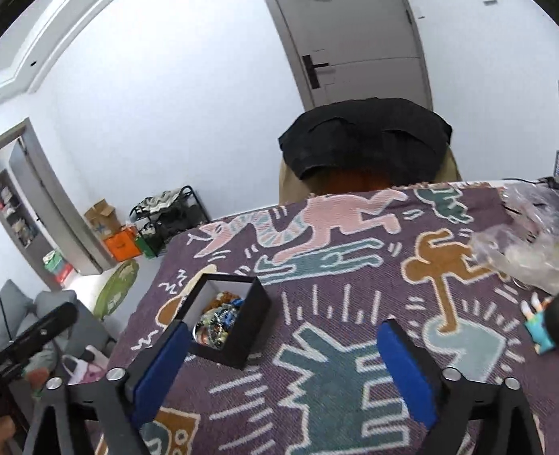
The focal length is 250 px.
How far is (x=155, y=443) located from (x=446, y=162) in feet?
2.71

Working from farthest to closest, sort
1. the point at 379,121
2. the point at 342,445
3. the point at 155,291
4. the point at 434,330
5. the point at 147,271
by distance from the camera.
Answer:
the point at 147,271 > the point at 379,121 > the point at 155,291 > the point at 434,330 > the point at 342,445

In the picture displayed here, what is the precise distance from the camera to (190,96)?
1498 millimetres

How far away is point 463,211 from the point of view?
36.9 centimetres

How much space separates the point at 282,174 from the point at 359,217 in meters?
0.32

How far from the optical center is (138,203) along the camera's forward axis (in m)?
2.07

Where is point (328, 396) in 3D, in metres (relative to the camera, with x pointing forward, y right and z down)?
(0.219, 0.053, 0.181)

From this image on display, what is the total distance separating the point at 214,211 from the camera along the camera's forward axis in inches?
81.45

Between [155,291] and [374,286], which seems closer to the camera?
[374,286]

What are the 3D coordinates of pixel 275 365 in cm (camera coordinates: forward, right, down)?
(27.1, -0.6, 16.9)

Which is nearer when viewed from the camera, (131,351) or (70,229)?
(131,351)

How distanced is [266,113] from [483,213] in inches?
58.47

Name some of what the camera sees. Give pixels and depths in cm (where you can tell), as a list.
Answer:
- crumpled clear plastic bag (539, 243)
- box (256, 319): 31.6 cm
- small dark-haired figurine (555, 323)

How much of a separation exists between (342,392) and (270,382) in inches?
3.43

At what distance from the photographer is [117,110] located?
1.54 m

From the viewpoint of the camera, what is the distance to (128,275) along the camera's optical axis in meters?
2.09

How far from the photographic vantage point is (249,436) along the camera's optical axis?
20.0cm

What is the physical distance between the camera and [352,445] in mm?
164
